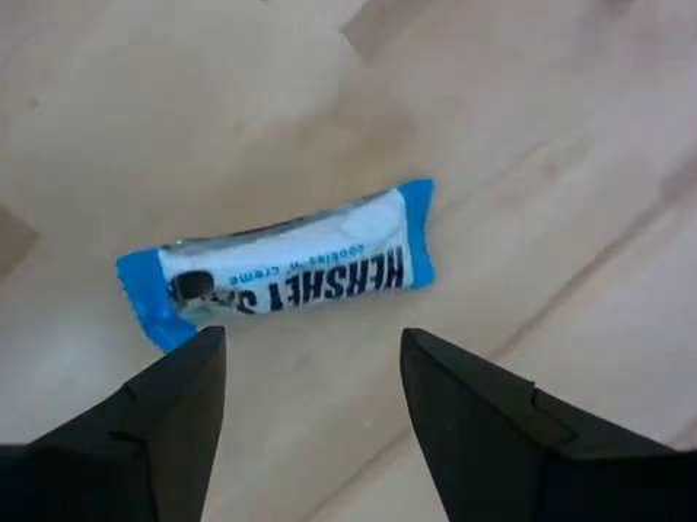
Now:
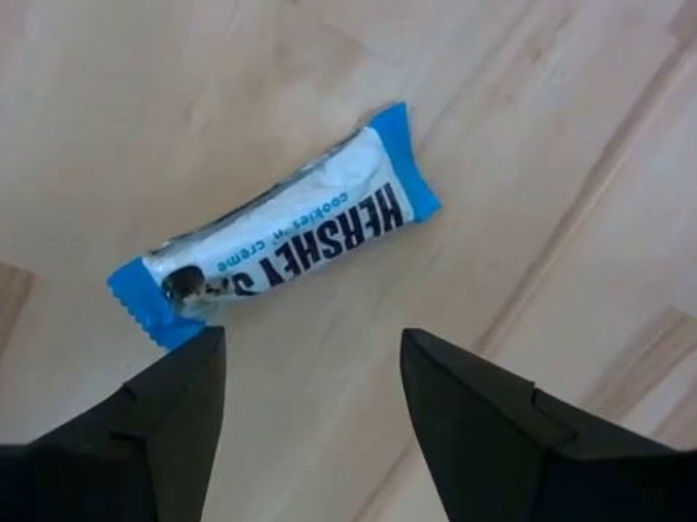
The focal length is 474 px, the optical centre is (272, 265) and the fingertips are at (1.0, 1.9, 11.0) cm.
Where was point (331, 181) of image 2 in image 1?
[352, 230]
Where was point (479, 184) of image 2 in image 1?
[472, 267]
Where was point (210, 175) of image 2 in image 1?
[242, 191]
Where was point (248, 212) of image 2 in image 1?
[268, 235]
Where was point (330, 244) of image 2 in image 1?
[334, 286]
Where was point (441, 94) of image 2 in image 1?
[464, 182]
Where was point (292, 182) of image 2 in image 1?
[314, 220]
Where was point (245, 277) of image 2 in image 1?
[251, 296]
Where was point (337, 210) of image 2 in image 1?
[352, 258]
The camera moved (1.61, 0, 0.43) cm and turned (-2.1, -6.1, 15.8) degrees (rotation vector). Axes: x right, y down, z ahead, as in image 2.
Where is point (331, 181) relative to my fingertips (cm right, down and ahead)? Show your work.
Same point in image 1: (352, 230)
Lens distortion: small
Corrected for the turn = (352, 230) rotated by (2.1, 6.1, -15.8) degrees = (389, 184)
Shift in x = 389 - 331 = 58 px
Pixels from centre = 389 - 272 = 117 px
Depth = (focal length * move right - pixels from centre * move ahead) / shift = (474 * 1.61 - 117 * 0.43) / 58 = (763.14 - 50.31) / 58 = 712.83 / 58 = 12.3 cm
Right of the camera = (x - centre x) * depth / focal length = (331 - 272) * 12.3 / 474 = 1.5 cm
Down from the camera = (y - centre y) * depth / focal length = (181 - 265) * 12.3 / 474 = -2.2 cm
From the fingertips = (right, down, depth) - fingertips = (1.5, -2.2, 12.3) - (1.0, 1.9, 11.0) = (0.5, -4.1, 1.3) cm
Between the fingers? no
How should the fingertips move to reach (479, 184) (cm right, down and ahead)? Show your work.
Same point in image 1: (472, 267)
Lens distortion: small
Corrected for the turn = (472, 267) rotated by (2.1, 6.1, -15.8) degrees = (524, 185)
Shift in x = 524 - 479 = 45 px
Pixels from centre = 524 - 272 = 252 px
Depth = (focal length * move right - pixels from centre * move ahead) / shift = (474 * 1.61 - 252 * 0.43) / 45 = (763.14 - 108.36) / 45 = 654.78 / 45 = 14.6 cm
Right of the camera = (x - centre x) * depth / focal length = (479 - 272) * 14.6 / 474 = 6.4 cm
Down from the camera = (y - centre y) * depth / focal length = (184 - 265) * 14.6 / 474 = -2.5 cm
From the fingertips = (right, down, depth) - fingertips = (6.4, -2.5, 14.6) - (1.0, 1.9, 11.0) = (5.4, -4.4, 3.6) cm
Between the fingers? no
